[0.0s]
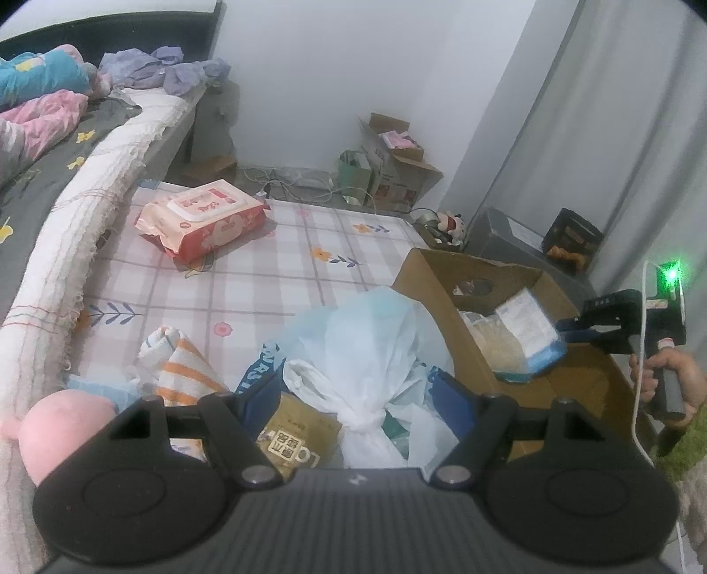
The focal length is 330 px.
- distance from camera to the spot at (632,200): 97.6 centimetres
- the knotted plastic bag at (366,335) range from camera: 26.8 centimetres
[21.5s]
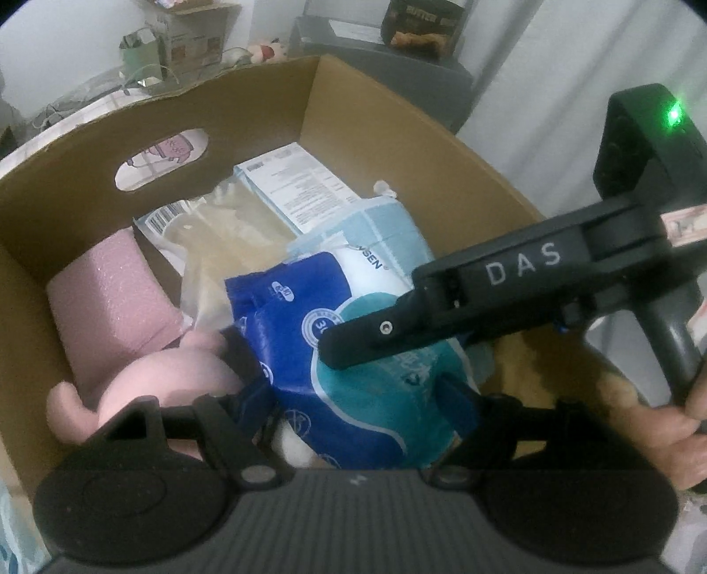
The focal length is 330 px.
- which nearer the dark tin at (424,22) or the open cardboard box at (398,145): the open cardboard box
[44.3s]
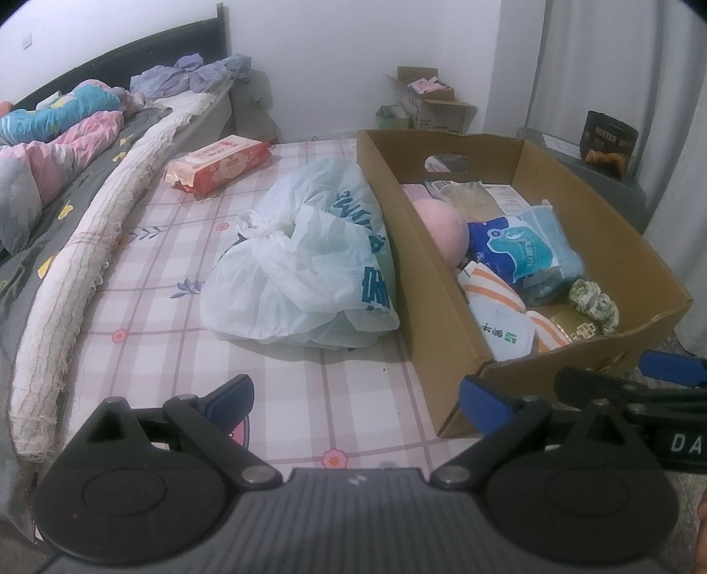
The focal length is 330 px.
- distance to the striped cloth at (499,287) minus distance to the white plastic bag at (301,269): 4.7 centimetres
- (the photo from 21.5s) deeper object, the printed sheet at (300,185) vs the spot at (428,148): the printed sheet at (300,185)
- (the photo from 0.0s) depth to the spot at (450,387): 12.2 centimetres
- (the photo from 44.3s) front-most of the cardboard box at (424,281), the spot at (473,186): the cardboard box at (424,281)
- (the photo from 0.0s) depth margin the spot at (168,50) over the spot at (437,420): 81.0 centimetres
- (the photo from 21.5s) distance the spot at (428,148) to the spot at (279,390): 17.3 centimetres
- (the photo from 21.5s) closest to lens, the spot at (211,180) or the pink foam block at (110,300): the pink foam block at (110,300)
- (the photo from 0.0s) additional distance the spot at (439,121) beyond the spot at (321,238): 105.8 centimetres
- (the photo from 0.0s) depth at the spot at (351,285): 48.2 centimetres
